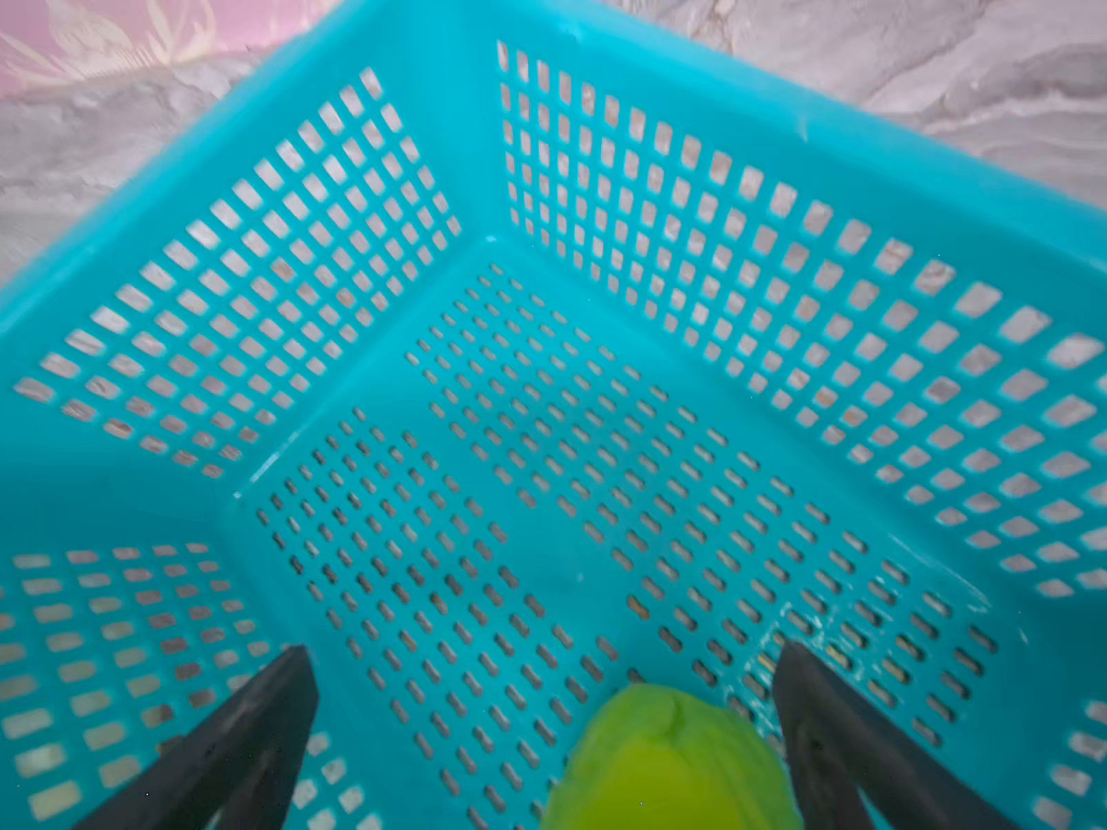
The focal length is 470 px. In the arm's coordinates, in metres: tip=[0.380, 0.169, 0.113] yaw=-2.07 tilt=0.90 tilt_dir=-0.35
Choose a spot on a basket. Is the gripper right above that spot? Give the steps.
Basket: pixel (552, 370)
Going straight down, the gripper lands at: (583, 655)
Error right in the image: about -0.011 m
Error up in the image: about 0.116 m
Image right, in the arm's axes = (cos(yaw), sin(yaw)) = (cos(-2.07), sin(-2.07)) = (-0.479, -0.878)
Image up, in the arm's axes = (-sin(yaw), cos(yaw)) = (0.878, -0.479)
Move = error right * image right + error up * image up = -0.011 * (-0.479, -0.878) + 0.116 * (0.878, -0.479) = (0.107, -0.046) m
Goal = tip + move = (0.380, 0.169) + (0.107, -0.046) = (0.487, 0.123) m
Distance to move = sqrt(0.107^2 + (-0.046)^2) = 0.116 m
Lined up (within 0.02 m)? 0.116 >= 0.02, so no
